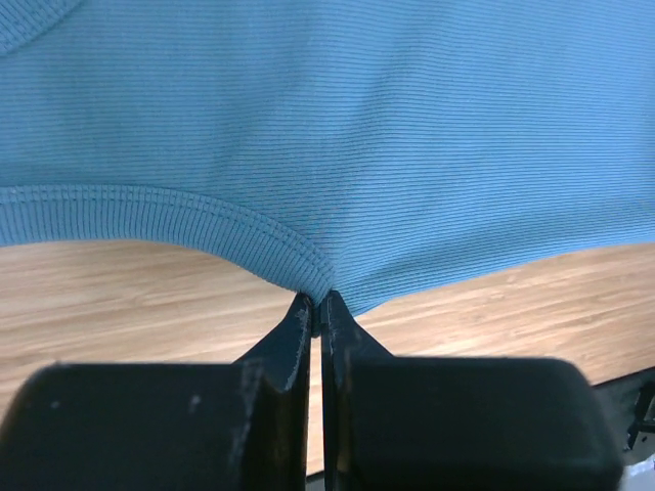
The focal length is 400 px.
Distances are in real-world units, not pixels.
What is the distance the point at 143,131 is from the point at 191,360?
0.325ft

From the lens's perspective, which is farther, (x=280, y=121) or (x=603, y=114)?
(x=603, y=114)

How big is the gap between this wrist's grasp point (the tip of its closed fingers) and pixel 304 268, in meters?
0.01

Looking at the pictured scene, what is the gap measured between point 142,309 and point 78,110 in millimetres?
77

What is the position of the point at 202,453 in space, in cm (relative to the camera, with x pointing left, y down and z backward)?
(0.9, 1.5, -3.0)

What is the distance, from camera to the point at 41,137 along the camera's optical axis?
0.433 feet

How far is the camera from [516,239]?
8.10 inches

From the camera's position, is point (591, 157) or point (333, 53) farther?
point (591, 157)

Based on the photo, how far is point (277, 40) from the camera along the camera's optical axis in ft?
0.47

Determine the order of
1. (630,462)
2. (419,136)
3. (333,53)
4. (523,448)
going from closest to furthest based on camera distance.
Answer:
(523,448)
(333,53)
(419,136)
(630,462)

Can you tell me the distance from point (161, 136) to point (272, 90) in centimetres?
4.4

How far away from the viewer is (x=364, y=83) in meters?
0.16

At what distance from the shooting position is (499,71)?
174 millimetres

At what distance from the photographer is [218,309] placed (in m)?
0.17

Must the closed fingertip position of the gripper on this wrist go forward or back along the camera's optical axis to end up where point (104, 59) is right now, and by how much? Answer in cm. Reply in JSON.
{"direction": "back", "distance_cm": 2.0}

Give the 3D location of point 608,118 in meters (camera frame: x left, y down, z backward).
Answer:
(-0.143, -0.066, -0.203)

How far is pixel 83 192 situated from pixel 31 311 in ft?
0.17

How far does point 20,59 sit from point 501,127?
7.35 inches

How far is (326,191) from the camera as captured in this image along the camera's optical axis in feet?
0.55

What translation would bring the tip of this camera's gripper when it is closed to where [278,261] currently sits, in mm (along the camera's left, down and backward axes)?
(16, -13, -9)

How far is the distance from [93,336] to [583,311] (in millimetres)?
282

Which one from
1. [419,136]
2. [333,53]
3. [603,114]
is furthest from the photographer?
[603,114]

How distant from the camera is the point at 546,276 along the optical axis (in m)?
0.24

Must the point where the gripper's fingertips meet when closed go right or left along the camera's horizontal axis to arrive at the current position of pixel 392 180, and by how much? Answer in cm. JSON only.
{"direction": "right", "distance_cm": 3.1}

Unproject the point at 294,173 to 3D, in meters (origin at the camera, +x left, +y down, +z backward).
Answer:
(0.014, -0.030, -0.164)

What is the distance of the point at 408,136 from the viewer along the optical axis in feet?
0.56

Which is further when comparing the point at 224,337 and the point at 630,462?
the point at 630,462
